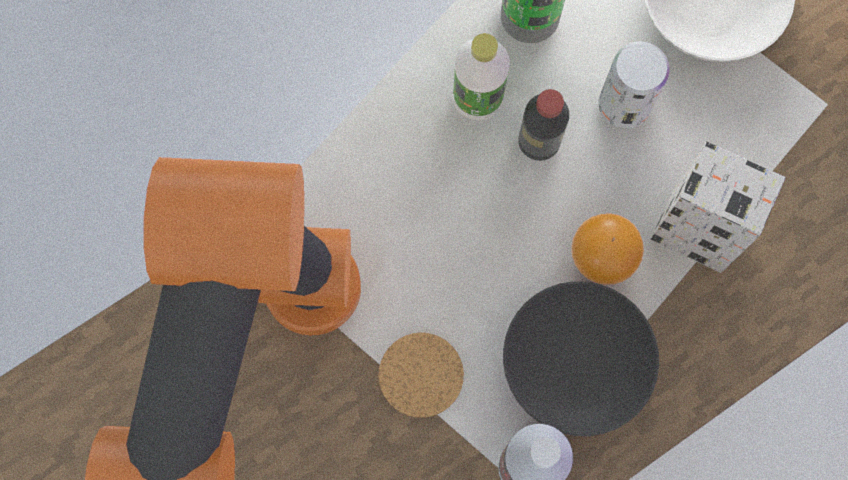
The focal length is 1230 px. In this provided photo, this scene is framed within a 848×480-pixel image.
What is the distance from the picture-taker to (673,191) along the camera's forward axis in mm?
1485

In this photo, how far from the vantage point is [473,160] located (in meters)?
1.517

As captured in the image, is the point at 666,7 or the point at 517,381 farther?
the point at 666,7

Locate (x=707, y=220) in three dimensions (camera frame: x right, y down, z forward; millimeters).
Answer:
(309, -21, 1345)

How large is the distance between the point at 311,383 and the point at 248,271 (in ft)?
2.147

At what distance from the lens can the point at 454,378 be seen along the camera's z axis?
1.445 metres

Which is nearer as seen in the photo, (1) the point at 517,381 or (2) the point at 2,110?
(1) the point at 517,381

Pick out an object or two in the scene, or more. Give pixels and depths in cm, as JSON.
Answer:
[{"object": "coaster", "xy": [421, 374], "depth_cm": 144.6}, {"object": "bowl", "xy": [581, 358], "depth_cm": 145.2}]

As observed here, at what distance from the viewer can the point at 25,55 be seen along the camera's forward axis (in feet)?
8.349

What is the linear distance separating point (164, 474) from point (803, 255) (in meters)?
0.897

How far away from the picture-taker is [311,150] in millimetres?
2495

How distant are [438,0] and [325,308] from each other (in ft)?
4.244

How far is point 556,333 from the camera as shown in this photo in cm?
145.9

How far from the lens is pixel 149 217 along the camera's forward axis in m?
0.799

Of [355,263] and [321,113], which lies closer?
[355,263]

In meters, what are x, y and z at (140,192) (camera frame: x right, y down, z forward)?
(-0.568, -0.095, 2.471)

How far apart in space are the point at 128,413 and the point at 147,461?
1.887 feet

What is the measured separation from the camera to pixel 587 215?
4.922ft
